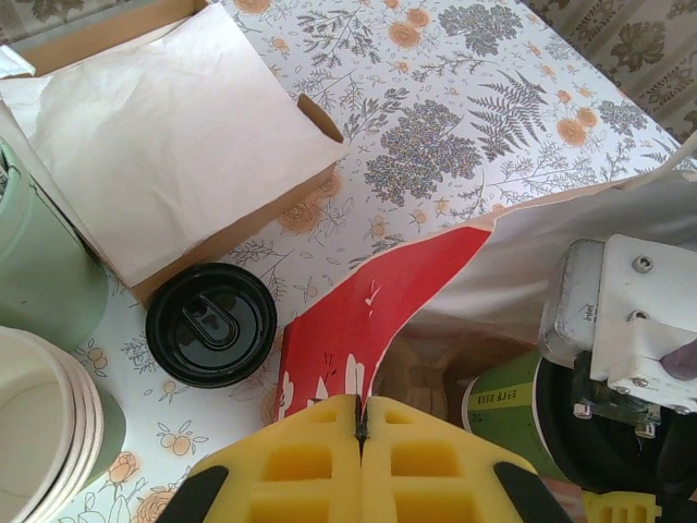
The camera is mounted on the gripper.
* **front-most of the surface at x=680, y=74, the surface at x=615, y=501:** surface at x=615, y=501
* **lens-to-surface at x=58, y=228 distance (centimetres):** 24
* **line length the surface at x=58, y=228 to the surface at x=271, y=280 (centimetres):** 16
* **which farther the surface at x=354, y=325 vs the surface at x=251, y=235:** surface at x=251, y=235
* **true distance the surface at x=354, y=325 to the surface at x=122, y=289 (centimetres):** 27
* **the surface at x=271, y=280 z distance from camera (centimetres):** 36
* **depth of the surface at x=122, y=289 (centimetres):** 33
